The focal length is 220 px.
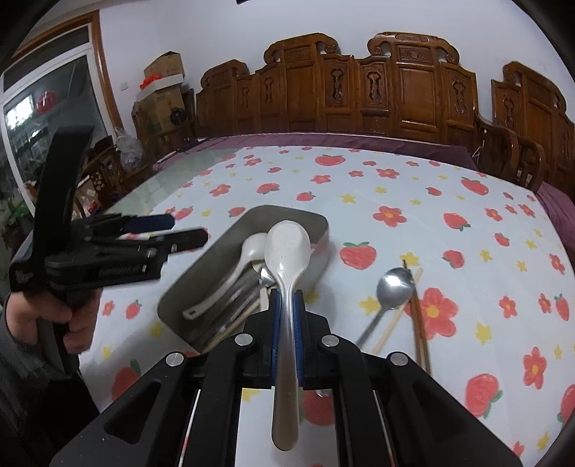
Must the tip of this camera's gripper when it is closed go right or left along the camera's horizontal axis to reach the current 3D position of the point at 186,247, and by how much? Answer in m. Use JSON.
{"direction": "left", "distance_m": 0.081}

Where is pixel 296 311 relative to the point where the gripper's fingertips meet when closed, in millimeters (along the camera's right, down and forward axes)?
(4, -4, -29)

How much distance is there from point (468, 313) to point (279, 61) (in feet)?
5.23

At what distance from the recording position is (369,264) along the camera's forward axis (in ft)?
0.89

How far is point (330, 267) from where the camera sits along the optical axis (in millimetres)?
279

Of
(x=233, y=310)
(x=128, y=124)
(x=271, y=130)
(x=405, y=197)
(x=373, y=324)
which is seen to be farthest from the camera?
(x=128, y=124)

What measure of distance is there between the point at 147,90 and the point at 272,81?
45.98 inches

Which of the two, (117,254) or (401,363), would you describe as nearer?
(401,363)

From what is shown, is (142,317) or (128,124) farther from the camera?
(128,124)

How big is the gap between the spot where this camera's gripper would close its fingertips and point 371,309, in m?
0.14

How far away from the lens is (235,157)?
2.309ft

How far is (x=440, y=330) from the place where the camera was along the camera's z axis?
18.0 centimetres

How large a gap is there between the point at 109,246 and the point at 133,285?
26.3cm

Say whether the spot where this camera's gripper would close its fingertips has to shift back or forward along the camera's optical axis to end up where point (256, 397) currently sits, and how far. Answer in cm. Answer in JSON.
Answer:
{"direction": "forward", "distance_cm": 4.0}

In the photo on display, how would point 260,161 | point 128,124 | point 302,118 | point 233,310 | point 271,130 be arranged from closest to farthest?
point 233,310 → point 260,161 → point 302,118 → point 271,130 → point 128,124

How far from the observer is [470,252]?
0.24 m

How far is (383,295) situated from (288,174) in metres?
0.38

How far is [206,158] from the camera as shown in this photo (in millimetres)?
789

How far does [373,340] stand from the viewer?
0.20 m

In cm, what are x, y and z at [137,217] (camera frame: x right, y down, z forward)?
(-15.4, -2.6, 19.1)

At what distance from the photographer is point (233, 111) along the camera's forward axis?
147.1 centimetres

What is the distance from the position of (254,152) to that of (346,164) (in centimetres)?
34.2

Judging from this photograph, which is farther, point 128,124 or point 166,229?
point 128,124

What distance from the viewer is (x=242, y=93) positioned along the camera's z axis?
1.36 metres

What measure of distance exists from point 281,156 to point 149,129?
1.72 meters

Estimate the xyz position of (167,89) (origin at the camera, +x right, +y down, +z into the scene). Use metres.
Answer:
(-1.054, -1.357, 1.410)

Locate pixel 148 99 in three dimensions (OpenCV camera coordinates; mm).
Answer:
(-1212, -1258, 1364)
